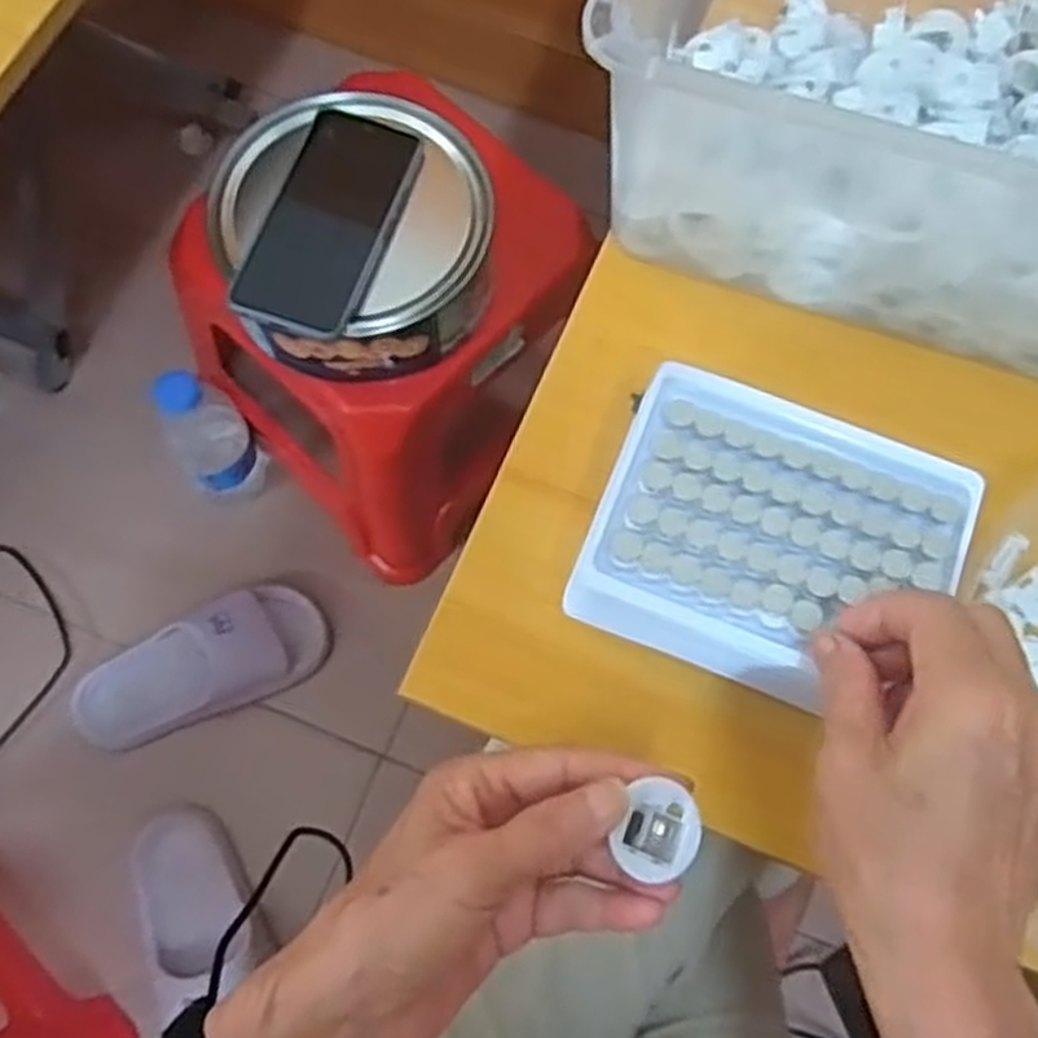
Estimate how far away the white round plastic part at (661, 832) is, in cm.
33.4
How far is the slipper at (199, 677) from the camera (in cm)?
90.4
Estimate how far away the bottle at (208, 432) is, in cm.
87.5
